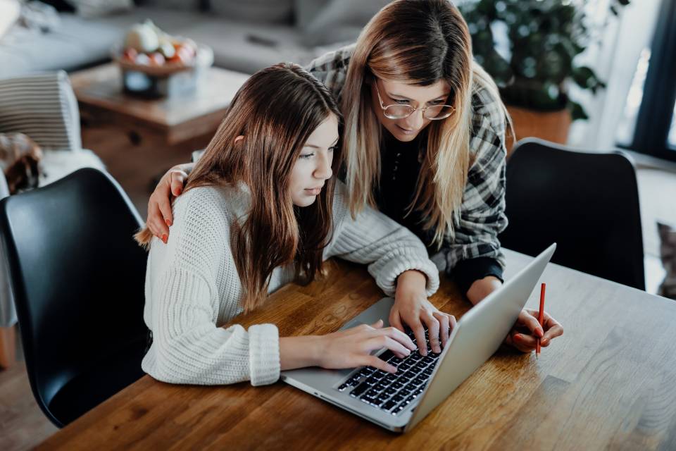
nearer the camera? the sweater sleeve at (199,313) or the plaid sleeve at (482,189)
The sweater sleeve is nearer.
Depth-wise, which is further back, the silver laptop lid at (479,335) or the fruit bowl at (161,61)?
It would be the fruit bowl.
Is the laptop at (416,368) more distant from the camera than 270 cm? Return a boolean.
False
